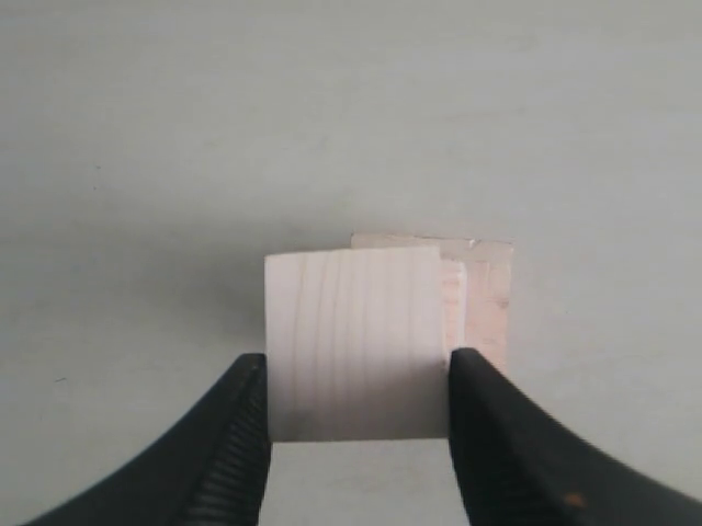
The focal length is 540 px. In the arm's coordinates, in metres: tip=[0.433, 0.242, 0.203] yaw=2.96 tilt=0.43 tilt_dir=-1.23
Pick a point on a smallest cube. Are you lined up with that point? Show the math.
Smallest cube: pixel (351, 318)
Spot straight below the gripper: (356, 393)
Error right in the picture ≈ 0.000 m
Error up in the picture ≈ 0.017 m
Picture right, in the arm's axes = (cos(yaw), sin(yaw)) = (cos(2.96), sin(2.96)) = (-0.984, 0.181)
Picture up, in the arm's axes = (-sin(yaw), cos(yaw)) = (-0.181, -0.984)
Move = error right × picture right + error up × picture up = 0.000 × (-0.984, 0.181) + 0.017 × (-0.181, -0.984) = (-0.003, -0.017) m
Goal = tip + move = (0.433, 0.242) + (-0.003, -0.017) = (0.430, 0.225) m
Length of the move = √((-0.003)² + (-0.017)²) = 0.017 m
Lined up (within 0.02 m)? 0.017 < 0.02, so yes
